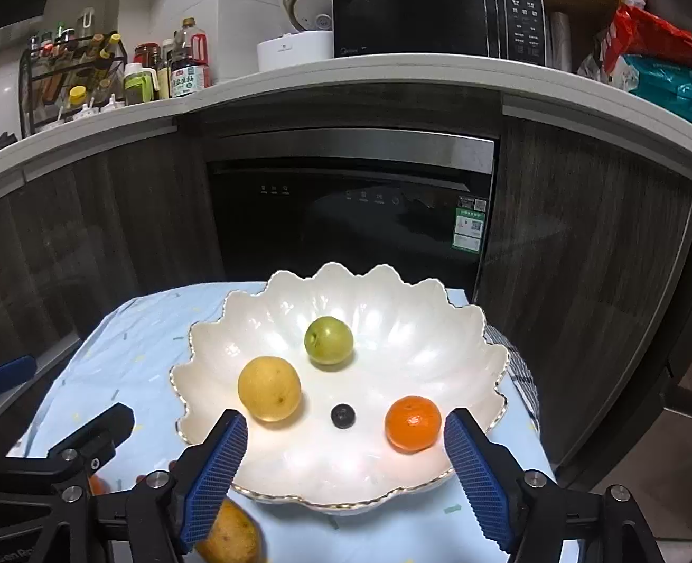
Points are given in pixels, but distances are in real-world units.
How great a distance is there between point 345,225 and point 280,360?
348 mm

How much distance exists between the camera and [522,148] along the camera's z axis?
37.1 cm

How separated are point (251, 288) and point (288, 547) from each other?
14.60 inches

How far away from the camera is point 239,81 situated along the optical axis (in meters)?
0.49

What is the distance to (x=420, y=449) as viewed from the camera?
219 mm

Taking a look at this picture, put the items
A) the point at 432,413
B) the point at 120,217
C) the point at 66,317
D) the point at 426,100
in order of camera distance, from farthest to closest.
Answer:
the point at 120,217 → the point at 66,317 → the point at 426,100 → the point at 432,413

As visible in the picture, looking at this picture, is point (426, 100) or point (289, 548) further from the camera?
point (426, 100)

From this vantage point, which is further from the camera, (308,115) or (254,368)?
(308,115)

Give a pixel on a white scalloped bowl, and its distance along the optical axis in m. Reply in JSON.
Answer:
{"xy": [393, 332], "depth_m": 0.350}

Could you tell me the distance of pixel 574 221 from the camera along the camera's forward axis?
1.221 feet

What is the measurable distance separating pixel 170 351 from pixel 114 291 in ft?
1.13

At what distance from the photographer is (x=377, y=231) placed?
0.54 m

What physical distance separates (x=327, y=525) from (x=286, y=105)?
58.9 centimetres

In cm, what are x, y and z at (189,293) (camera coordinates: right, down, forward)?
(-24.6, 1.3, 47.1)

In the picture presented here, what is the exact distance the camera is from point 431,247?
507 millimetres

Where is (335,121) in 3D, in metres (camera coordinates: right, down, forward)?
(-0.016, -0.261, 0.485)

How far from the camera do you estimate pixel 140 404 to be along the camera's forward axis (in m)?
0.28

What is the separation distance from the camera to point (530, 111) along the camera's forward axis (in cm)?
34.1
